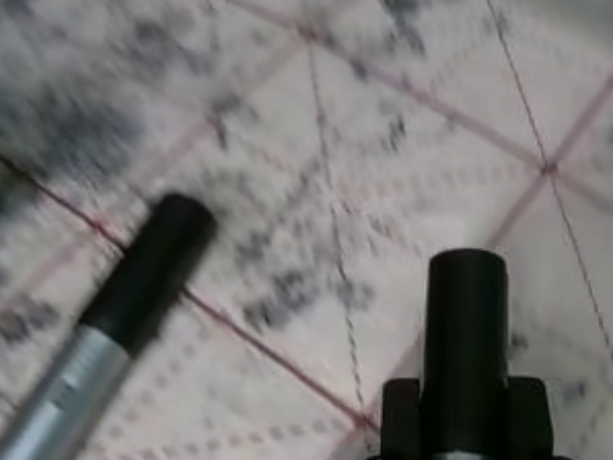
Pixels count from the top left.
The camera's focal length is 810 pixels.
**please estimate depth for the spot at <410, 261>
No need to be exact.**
22 centimetres

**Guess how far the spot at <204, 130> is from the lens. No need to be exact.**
24 centimetres

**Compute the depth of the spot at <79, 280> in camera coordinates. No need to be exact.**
22 centimetres

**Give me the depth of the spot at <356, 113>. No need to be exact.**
24 centimetres

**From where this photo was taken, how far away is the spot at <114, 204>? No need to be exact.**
23 centimetres

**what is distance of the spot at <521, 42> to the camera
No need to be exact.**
25 centimetres

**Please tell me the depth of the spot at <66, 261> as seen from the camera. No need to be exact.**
23 centimetres

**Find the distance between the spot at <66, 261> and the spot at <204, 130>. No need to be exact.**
5 centimetres

